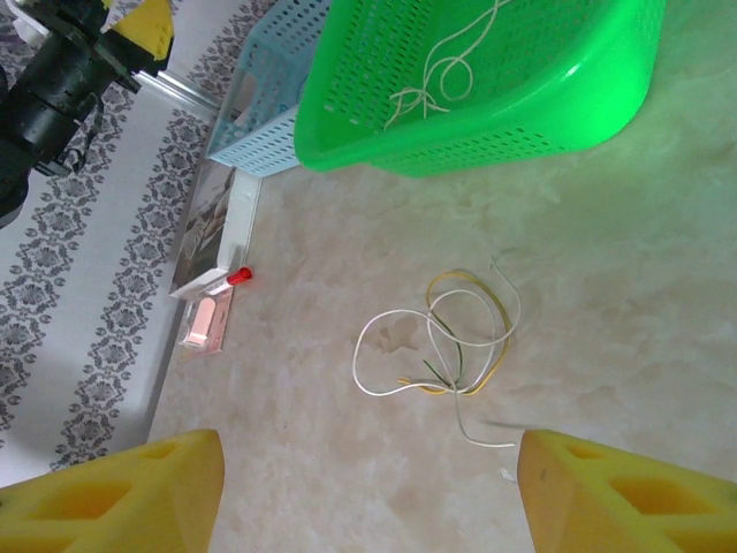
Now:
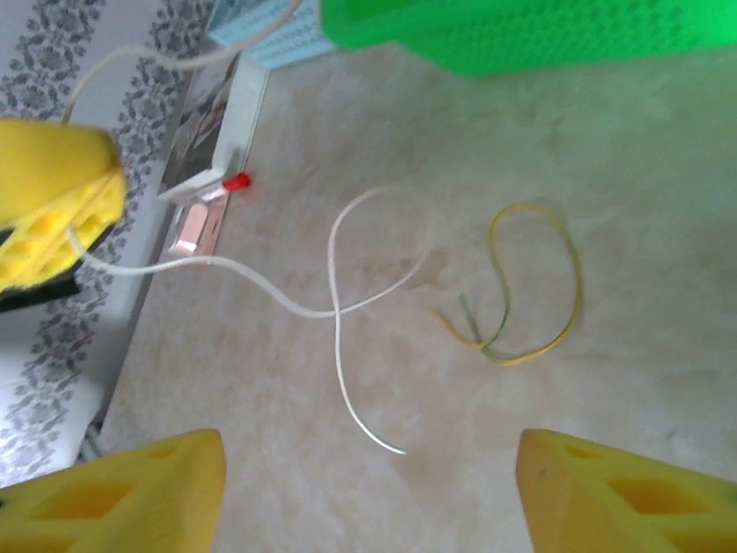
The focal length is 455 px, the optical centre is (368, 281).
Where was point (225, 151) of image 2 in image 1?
[228, 250]
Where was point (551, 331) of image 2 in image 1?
[497, 372]
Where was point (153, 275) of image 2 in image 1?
[168, 368]
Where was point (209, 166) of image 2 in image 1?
[214, 265]
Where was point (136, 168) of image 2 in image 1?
[149, 272]
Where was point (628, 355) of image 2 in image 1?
[553, 383]
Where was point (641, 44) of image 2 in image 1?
[529, 151]
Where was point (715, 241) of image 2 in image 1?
[600, 288]
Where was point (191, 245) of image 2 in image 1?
[202, 336]
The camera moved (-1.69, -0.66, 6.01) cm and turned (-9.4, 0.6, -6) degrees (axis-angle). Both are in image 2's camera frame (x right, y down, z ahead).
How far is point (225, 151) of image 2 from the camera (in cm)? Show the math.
Match in image 1: (228, 250)
Lens distortion: small
Without the rotation = (228, 250) rotated by (9.4, -0.6, 6) degrees = (227, 158)
Parallax in y = 158 - 151 = 7 px, too small to triangulate
Estimated depth ≈ 51.6 cm
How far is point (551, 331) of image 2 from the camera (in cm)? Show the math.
Match in image 1: (497, 372)
Lens distortion: small
Without the rotation = (497, 372) rotated by (9.4, -0.6, 6) degrees = (483, 308)
Parallax in x = 483 - 551 = -68 px
Pixels from centre = 483 - 368 = 115 px
Depth = (focal length × move right - pixels from centre × move ahead) / parallax = (455 × (-1.69) - 115 × 6.01) / (-68) = (-768.95 - 691.15) / (-68) = -1460.1 / (-68) = 21.5 cm
